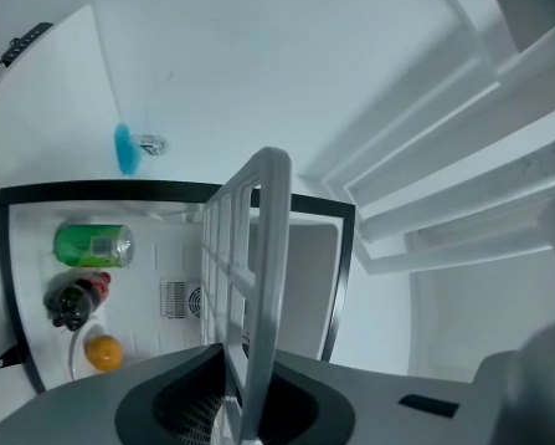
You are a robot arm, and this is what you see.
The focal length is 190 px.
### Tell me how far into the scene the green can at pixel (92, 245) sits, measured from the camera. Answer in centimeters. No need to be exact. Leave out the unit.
16

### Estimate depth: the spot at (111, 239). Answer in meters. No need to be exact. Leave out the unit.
0.18

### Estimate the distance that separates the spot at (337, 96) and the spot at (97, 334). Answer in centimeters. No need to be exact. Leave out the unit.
92

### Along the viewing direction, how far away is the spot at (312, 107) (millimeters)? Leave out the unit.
623

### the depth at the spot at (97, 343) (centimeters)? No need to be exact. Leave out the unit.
18

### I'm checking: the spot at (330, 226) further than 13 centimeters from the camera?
Yes.

